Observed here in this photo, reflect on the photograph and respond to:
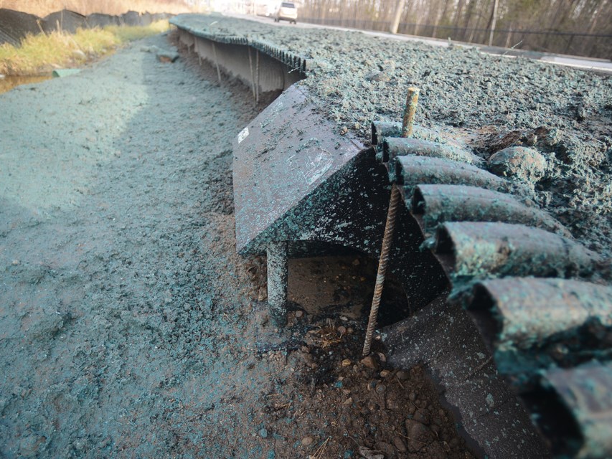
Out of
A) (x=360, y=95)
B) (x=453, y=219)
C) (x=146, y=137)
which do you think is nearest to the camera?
(x=453, y=219)

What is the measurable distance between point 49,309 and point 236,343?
1.88 m

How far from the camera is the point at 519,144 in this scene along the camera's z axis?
2258mm

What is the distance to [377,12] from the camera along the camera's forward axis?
27753 millimetres

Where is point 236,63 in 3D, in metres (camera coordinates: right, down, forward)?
(-1.55, -3.71, 7.84)

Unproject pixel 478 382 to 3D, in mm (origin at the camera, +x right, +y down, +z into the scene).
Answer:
(1187, 1050, 2360)

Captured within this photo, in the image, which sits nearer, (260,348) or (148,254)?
(260,348)

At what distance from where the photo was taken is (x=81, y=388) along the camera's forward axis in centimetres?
277

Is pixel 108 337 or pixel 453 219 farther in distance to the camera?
pixel 108 337

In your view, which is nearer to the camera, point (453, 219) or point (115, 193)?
point (453, 219)

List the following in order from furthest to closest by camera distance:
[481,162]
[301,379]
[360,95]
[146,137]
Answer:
[146,137] → [360,95] → [301,379] → [481,162]

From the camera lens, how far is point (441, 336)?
8.75ft

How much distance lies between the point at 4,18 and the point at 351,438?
16421mm

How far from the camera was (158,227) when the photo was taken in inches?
173

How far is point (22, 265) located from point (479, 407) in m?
4.67

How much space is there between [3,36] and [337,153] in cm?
1531

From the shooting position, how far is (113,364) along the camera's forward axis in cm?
290

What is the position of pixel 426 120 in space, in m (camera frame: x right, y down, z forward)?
(1.03, -0.93, 2.95)

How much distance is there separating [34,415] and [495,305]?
328 centimetres

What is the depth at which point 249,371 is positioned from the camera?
2819 millimetres

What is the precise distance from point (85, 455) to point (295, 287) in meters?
1.98

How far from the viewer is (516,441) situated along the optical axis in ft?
6.92

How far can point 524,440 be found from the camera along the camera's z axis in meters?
2.09
